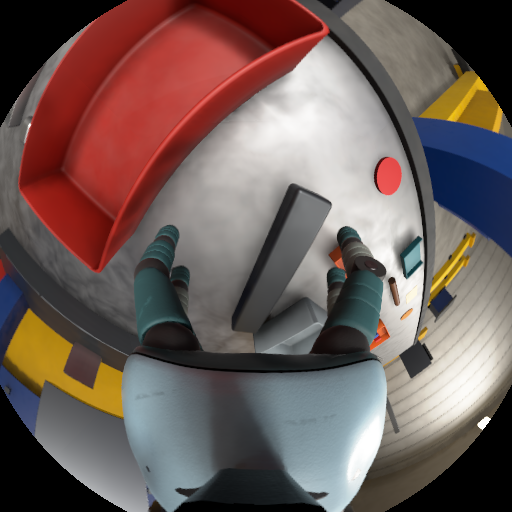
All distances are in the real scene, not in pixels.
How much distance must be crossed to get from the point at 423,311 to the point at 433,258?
463 mm

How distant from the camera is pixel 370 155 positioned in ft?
0.561

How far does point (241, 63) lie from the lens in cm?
9.8

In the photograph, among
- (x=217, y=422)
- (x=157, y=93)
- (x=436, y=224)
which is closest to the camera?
(x=217, y=422)

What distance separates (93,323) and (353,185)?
0.572 metres

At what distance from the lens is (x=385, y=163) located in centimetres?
17.1

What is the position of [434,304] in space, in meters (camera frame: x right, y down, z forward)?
(4.212, 1.145, 2.377)

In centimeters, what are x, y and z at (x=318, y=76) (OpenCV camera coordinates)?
(7.2, -20.7, 11.1)

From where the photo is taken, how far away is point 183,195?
0.599 ft

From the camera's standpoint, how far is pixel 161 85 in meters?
0.098

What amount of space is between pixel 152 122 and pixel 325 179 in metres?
0.216

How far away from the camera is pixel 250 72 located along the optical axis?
6.3 centimetres

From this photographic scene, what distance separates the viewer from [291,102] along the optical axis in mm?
133

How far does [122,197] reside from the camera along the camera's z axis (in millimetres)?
163

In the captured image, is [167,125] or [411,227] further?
[411,227]

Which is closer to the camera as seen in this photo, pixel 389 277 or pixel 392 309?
pixel 389 277

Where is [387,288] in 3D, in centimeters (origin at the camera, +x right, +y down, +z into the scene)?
(33.6, 8.3, 34.6)

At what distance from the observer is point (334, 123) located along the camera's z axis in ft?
0.486

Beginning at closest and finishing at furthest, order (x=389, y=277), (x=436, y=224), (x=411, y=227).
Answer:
1. (x=411, y=227)
2. (x=389, y=277)
3. (x=436, y=224)

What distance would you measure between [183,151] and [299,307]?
0.277 meters

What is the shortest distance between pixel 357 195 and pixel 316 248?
101 mm

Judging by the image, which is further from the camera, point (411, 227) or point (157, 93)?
point (411, 227)

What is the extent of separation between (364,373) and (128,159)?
0.816 feet
